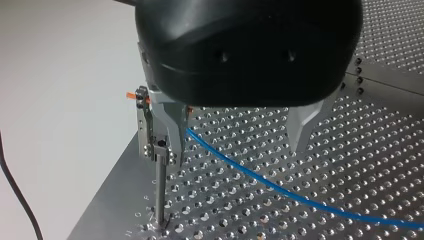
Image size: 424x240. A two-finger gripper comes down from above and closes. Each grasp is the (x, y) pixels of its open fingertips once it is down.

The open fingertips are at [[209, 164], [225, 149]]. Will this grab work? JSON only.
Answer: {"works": true}

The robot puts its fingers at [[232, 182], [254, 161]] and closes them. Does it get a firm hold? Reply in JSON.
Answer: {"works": true}

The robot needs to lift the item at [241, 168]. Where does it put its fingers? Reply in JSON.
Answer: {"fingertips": [[221, 171], [234, 156]]}

